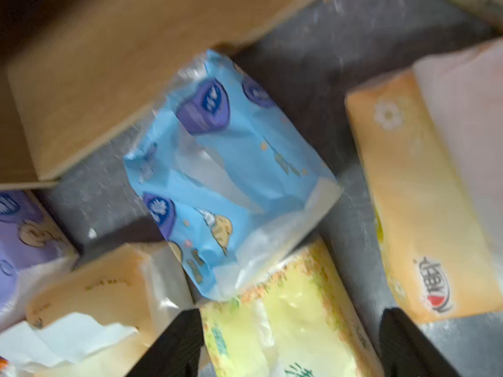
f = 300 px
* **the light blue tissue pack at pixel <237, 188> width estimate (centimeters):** 10.8
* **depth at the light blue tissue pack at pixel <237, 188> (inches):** 6.7
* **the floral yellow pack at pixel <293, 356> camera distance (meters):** 0.165
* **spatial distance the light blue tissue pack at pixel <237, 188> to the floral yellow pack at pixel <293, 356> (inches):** 3.6
